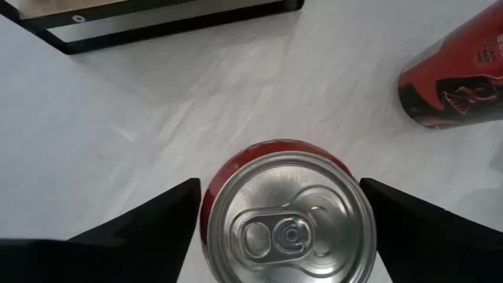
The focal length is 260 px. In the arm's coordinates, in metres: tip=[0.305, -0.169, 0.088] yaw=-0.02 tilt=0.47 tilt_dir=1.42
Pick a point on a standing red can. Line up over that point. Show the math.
Standing red can: pixel (287, 216)
Going straight down, the gripper lands at: (277, 188)
Error right in the image: about -0.002 m
Error up in the image: about -0.006 m
Image right, in the arm's axes = (cos(yaw), sin(yaw)) = (cos(-0.02), sin(-0.02)) = (1.000, -0.020)
Image up, in the arm's axes = (-sin(yaw), cos(yaw)) = (0.020, 1.000)
Move = error right * image right + error up * image up = -0.002 * (1.000, -0.020) + (-0.006) * (0.020, 1.000) = (-0.002, -0.006) m
Goal = tip + move = (0.305, -0.169) + (-0.002, -0.006) = (0.303, -0.175) m
Distance to move = sqrt((-0.002)^2 + (-0.006)^2) = 0.006 m
Already lined up (within 0.02 m)? 0.006 < 0.02, so yes
